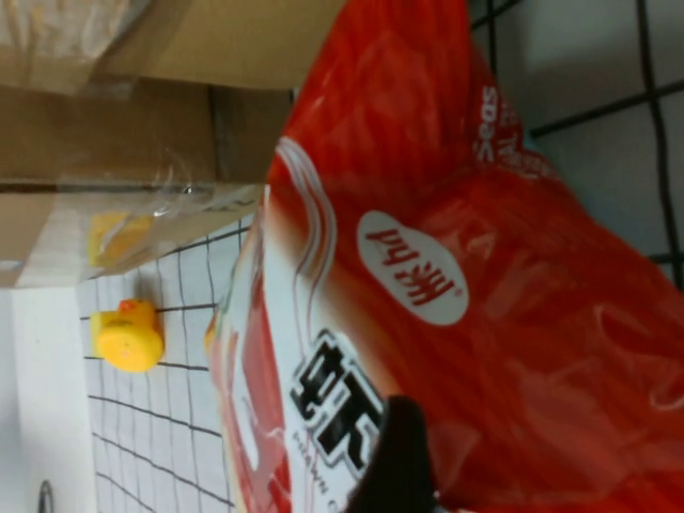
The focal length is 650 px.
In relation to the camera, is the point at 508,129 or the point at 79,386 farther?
the point at 79,386

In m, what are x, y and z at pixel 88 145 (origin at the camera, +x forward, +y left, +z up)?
(0.238, 0.092, 0.046)

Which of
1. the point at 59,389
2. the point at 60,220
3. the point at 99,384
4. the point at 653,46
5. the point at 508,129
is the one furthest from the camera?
the point at 59,389

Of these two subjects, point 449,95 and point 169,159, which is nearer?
point 449,95

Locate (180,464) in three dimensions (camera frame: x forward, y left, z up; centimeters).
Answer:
(45.5, 11.1, -13.5)

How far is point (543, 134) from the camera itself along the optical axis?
0.626 feet

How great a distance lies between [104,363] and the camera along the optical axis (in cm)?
60.6

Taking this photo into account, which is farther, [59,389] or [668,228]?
[59,389]

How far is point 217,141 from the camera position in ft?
0.88

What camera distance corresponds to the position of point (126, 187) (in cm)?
25.6

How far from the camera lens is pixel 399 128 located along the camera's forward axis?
164mm

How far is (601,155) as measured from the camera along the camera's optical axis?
0.18 metres

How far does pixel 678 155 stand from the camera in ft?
0.52

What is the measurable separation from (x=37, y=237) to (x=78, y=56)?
0.13 meters

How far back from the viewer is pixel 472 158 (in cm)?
17.8

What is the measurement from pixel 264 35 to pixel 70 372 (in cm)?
62.2

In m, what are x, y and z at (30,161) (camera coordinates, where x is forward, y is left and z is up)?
(0.229, 0.108, 0.038)

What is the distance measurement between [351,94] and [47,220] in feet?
0.57

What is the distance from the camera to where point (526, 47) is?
0.19 m

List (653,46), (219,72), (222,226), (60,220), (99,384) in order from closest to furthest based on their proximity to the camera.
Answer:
(653,46) < (219,72) < (60,220) < (222,226) < (99,384)

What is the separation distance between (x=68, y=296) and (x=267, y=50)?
56.6 cm

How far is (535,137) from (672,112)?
41mm

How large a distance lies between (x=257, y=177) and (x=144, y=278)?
0.24 metres
